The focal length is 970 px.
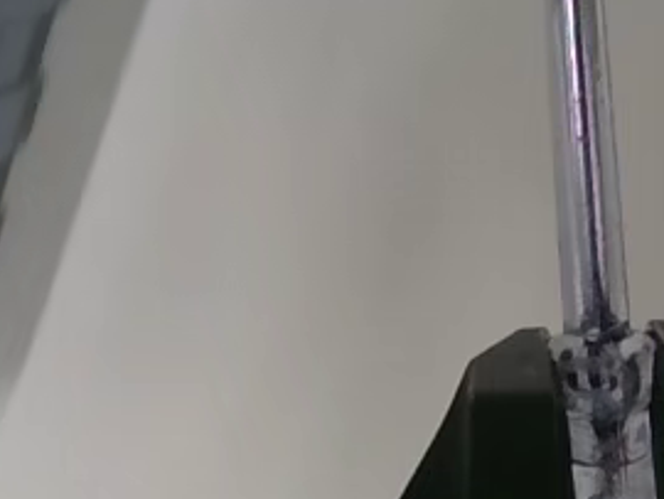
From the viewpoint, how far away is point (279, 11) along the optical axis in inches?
5.23

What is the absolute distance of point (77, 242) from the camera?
0.528 feet

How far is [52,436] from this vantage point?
0.582 feet

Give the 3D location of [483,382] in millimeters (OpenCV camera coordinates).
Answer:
(13, 11, 80)

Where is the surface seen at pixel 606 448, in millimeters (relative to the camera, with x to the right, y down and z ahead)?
(27, 20, 92)

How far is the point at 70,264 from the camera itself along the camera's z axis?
16.3 centimetres

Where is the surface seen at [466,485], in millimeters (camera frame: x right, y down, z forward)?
(10, 17, 69)

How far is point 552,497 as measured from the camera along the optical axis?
0.066 meters

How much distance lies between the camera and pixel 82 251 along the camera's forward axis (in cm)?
16.1

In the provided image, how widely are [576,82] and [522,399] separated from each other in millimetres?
50

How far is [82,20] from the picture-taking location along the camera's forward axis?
0.147 m

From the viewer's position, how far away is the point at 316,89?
13.4 centimetres

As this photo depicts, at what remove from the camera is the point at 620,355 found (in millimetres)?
92
